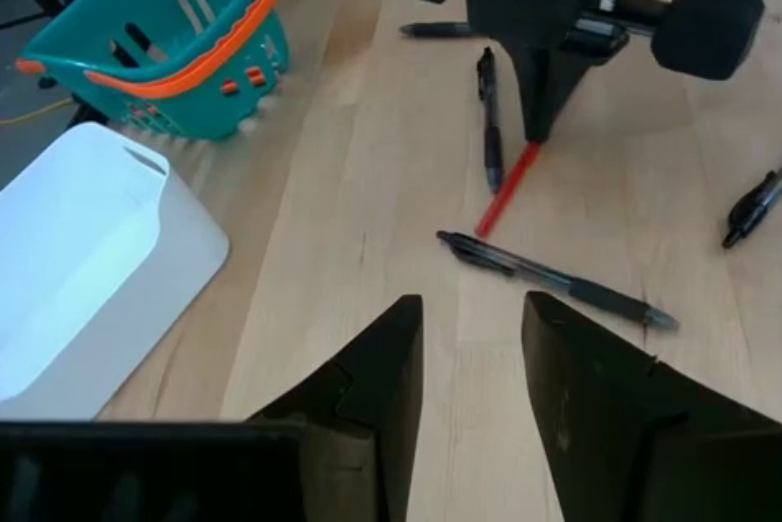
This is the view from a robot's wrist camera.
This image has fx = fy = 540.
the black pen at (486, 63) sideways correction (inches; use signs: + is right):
1.7
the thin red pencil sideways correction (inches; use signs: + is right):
2.5
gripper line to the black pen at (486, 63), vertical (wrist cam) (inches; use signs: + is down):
-1.5
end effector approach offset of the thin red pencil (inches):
9.7
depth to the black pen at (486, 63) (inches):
16.0
